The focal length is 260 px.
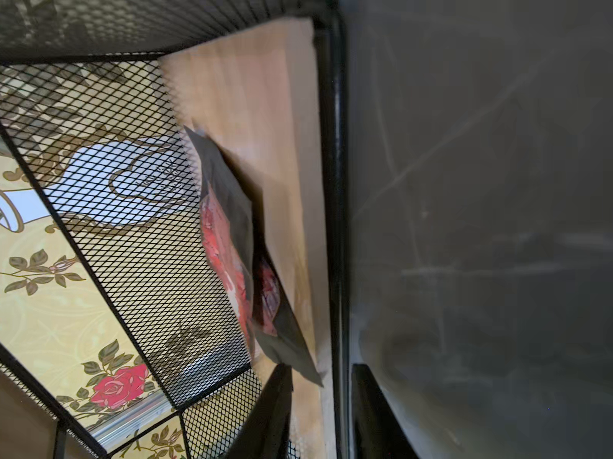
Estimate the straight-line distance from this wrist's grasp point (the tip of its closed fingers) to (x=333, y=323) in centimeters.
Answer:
1.9

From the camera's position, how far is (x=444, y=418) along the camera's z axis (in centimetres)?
7.1

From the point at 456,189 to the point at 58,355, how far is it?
0.668 meters

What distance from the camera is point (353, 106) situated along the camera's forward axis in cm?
6.3

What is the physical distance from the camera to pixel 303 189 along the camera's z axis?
78mm

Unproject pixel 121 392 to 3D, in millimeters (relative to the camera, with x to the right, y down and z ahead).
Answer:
(-422, 349, 606)

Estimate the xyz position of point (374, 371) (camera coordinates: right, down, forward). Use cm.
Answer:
(2.5, 4.9, 9.4)

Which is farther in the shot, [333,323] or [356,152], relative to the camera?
[333,323]

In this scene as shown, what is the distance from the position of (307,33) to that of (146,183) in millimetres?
426

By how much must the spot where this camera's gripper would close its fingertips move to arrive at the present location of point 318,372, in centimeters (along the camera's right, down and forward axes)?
(0.1, 0.6, 1.6)

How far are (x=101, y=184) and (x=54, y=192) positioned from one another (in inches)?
1.98

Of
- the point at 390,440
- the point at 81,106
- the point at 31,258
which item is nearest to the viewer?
the point at 390,440

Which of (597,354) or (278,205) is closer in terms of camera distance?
(597,354)

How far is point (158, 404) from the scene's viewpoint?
66.0cm

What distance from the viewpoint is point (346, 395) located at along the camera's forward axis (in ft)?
0.387

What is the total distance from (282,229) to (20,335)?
0.568 m

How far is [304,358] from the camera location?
114 millimetres

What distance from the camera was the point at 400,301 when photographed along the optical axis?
0.071 m

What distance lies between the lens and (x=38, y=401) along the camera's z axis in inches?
7.16

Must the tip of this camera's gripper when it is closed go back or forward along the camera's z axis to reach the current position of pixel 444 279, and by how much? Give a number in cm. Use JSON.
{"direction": "back", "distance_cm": 3.9}

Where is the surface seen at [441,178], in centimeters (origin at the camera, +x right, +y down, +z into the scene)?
(2.7, -0.9, 5.0)

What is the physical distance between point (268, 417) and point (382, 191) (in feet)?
0.209

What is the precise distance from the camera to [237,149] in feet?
0.363

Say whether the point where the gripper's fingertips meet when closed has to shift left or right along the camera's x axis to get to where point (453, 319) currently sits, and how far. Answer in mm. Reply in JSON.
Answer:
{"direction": "right", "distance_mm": 29}

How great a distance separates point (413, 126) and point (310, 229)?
0.138ft

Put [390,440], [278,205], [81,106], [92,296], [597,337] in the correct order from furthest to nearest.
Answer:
[92,296] → [81,106] → [278,205] → [390,440] → [597,337]
